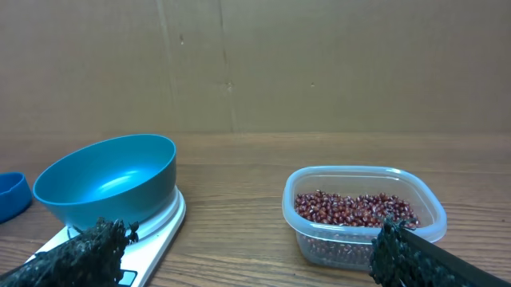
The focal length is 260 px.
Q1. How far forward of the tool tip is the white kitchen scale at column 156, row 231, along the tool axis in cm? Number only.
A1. 17.6

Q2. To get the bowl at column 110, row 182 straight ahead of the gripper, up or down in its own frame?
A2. down

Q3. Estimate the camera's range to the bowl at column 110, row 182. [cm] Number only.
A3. 39.5

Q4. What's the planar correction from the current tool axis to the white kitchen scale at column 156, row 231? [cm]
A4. 12.2 left and 16.6 down

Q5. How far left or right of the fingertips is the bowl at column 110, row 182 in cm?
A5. 22.0 left

